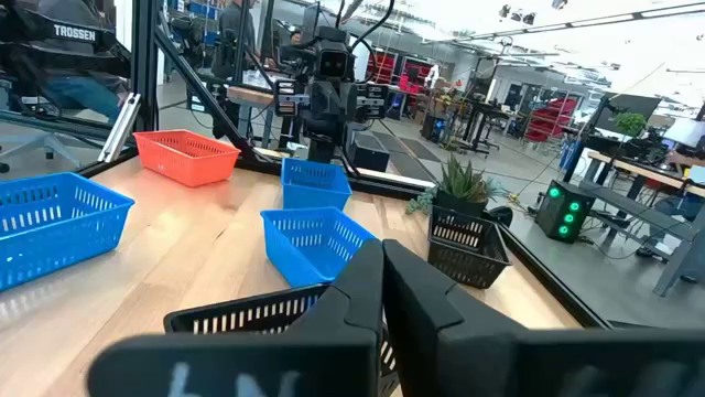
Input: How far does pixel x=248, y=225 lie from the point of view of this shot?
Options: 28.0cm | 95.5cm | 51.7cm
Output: 51.7cm
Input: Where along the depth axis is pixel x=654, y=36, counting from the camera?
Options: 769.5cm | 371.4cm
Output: 371.4cm
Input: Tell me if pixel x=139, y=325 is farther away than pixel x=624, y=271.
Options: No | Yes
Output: No
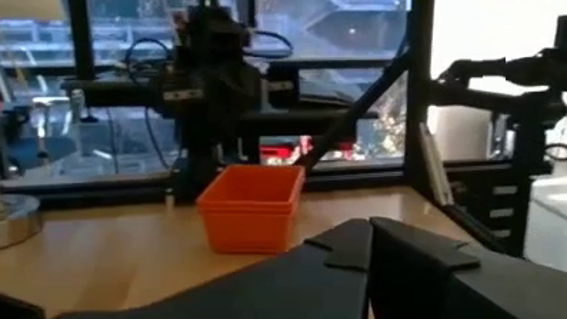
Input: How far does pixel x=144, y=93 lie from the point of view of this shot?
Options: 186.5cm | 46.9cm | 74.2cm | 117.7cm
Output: 117.7cm
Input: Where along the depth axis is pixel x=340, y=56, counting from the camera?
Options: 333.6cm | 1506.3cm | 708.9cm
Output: 333.6cm
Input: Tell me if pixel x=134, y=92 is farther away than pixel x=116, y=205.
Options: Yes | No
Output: Yes
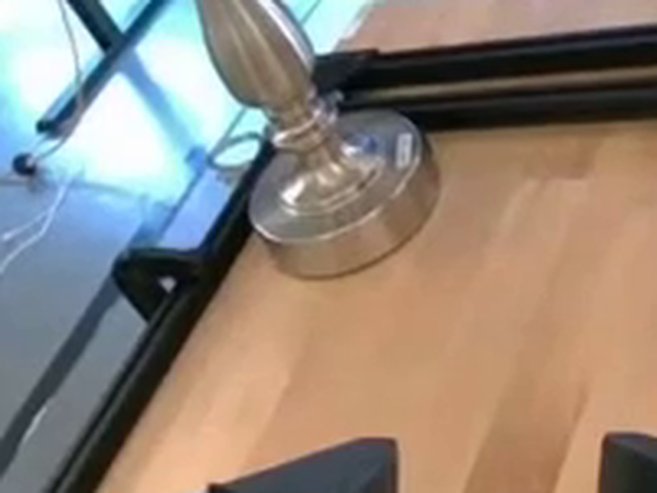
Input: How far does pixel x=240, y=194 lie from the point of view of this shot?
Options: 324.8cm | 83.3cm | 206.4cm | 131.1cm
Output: 83.3cm
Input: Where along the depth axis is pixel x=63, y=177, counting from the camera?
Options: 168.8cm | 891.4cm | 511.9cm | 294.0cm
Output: 294.0cm
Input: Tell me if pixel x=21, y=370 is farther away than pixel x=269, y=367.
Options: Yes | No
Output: Yes
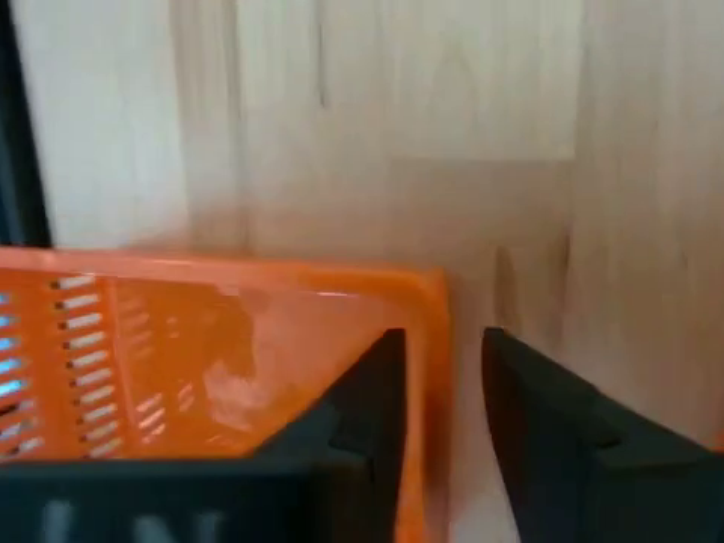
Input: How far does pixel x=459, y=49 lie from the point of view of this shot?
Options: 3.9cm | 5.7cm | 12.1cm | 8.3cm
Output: 12.1cm
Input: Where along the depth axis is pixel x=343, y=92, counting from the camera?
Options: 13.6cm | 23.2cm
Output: 13.6cm
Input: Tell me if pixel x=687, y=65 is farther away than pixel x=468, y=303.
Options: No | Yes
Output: No
